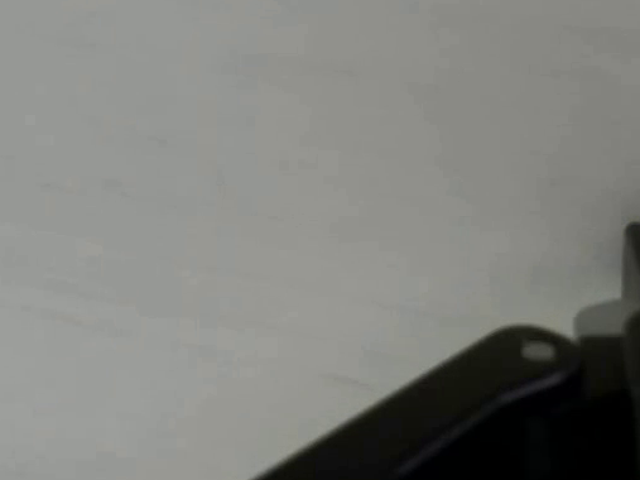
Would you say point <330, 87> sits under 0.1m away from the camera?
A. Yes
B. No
B
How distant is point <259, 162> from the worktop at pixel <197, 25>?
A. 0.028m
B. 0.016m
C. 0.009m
A
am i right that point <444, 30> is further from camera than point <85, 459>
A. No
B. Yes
A
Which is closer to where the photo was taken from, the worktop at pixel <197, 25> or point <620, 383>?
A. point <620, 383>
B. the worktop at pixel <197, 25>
A
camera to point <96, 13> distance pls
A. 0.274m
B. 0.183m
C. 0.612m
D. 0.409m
B
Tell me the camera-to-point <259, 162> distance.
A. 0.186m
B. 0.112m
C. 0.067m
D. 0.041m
A
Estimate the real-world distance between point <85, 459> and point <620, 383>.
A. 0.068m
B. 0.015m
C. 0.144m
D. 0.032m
C
